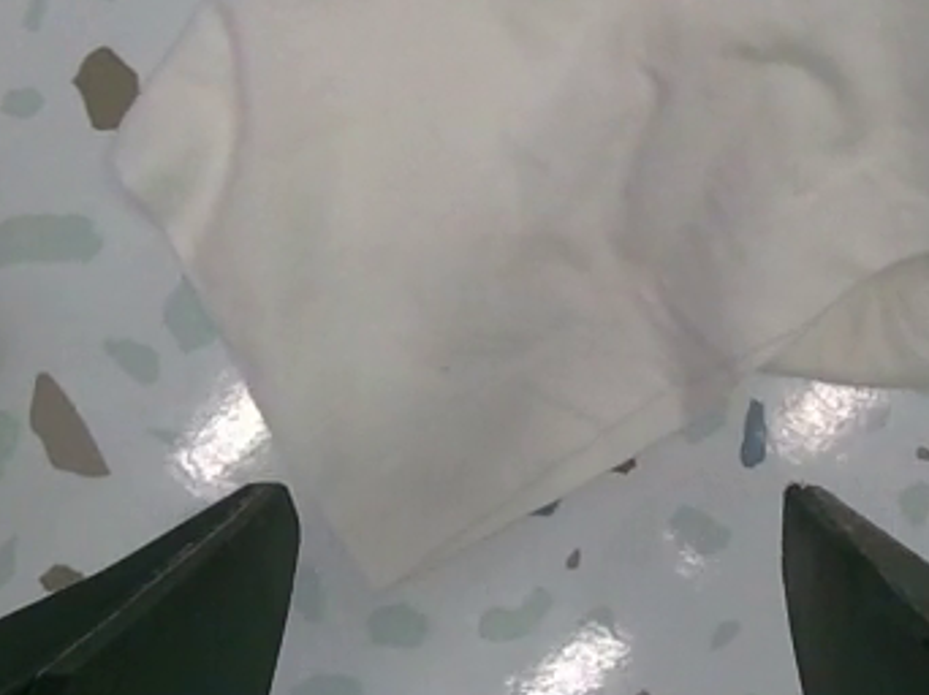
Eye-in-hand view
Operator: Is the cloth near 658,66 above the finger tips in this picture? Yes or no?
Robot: yes
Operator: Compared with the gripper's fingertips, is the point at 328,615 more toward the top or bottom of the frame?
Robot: bottom
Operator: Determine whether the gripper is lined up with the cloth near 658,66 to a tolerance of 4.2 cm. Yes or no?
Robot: yes
